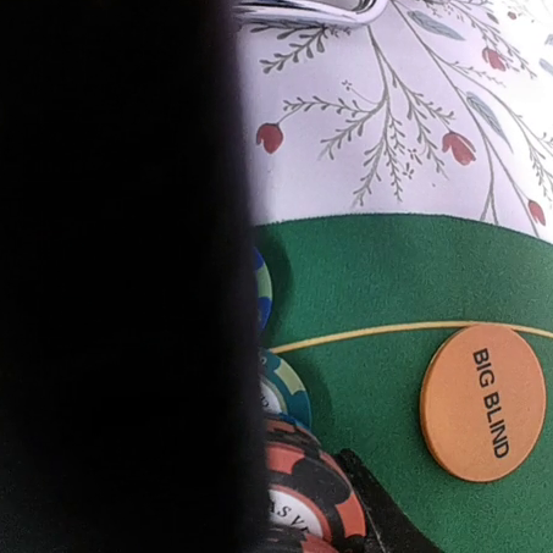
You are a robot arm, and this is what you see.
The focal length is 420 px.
**gripper axis vs the orange BIG BLIND button at 484,399: inside 3 centimeters? True or false?**
False

**How much does the wrist need to advance for the fingertips to be even with the orange BIG BLIND button at 484,399 (centimetres)?**
Estimated 1.4 centimeters.

